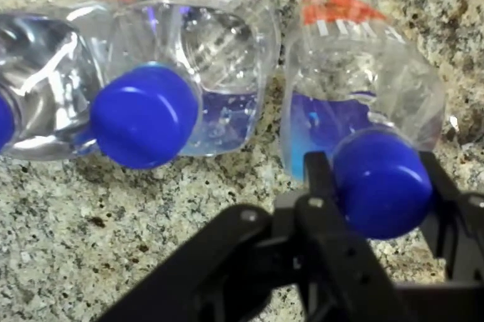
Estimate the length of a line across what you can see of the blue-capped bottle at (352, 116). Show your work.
True size ≈ 7.0 cm
Endpoints: (281, 112), (441, 122)
Size in pixels = √((441 - 281)² + (122 - 112)²) = 160 px
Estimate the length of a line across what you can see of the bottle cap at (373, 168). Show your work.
True size ≈ 3.6 cm
Endpoints: (357, 133), (404, 233)
Size in pixels = √((404 - 357)² + (233 - 133)²) = 110 px
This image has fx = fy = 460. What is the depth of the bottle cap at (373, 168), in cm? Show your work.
Depth = focal length · true size / size in pixels = 460 · 3.6 / 110 = 15.1 cm
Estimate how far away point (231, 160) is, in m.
0.340
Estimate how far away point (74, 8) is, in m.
0.198
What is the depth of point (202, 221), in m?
0.363
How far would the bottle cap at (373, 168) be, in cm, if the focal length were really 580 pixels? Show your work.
Depth = focal length · true size / size in pixels = 580 · 3.6 / 110 = 19.0 cm
